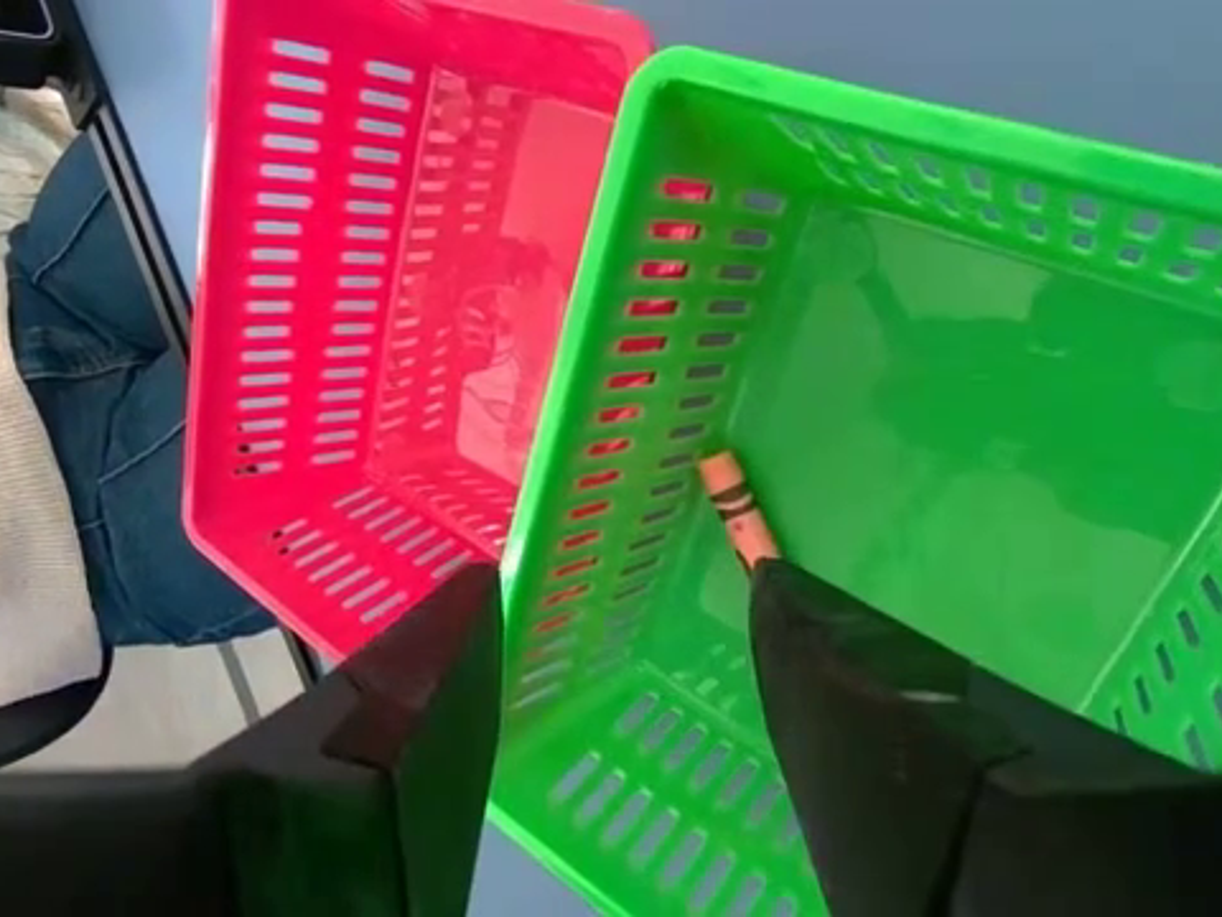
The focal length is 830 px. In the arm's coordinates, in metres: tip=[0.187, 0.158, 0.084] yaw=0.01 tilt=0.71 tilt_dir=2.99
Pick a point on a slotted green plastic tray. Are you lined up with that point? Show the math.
Slotted green plastic tray: at (971, 408)
Where the gripper would land if lowered vertically: (871, 468)
Offset right in the image ≈ 0.017 m
Offset up in the image ≈ 0.015 m
Image right, in the arm's axes = (cos(yaw), sin(yaw)) = (cos(0.01), sin(0.01)) = (1.000, 0.010)
Image up, in the arm's axes = (-sin(yaw), cos(yaw)) = (-0.010, 1.000)
Move = offset right * image right + offset up * image up = 0.017 * (1.000, 0.010) + 0.015 * (-0.010, 1.000) = (0.017, 0.015) m
New position = tip + move = (0.187, 0.158) + (0.017, 0.015) = (0.204, 0.173) m
Distance to move = sqrt(0.017^2 + 0.015^2) = 0.023 m
Lined up (within 0.02 m)? 0.023 >= 0.02, so no
